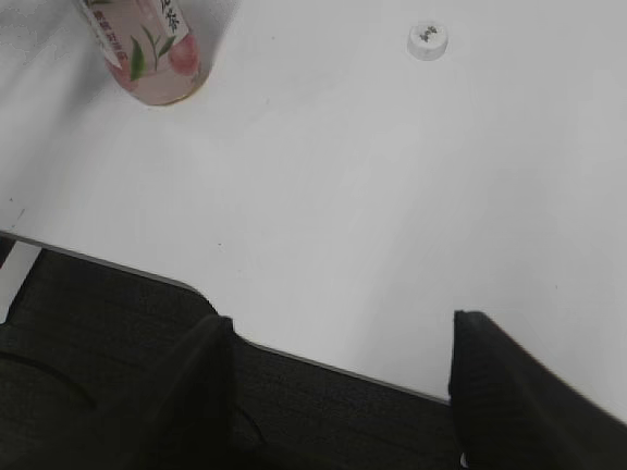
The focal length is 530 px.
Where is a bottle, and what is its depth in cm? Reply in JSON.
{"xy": [148, 44], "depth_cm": 34.1}
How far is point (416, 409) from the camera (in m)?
1.069
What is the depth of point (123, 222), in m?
0.362
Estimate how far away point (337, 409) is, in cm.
107.4
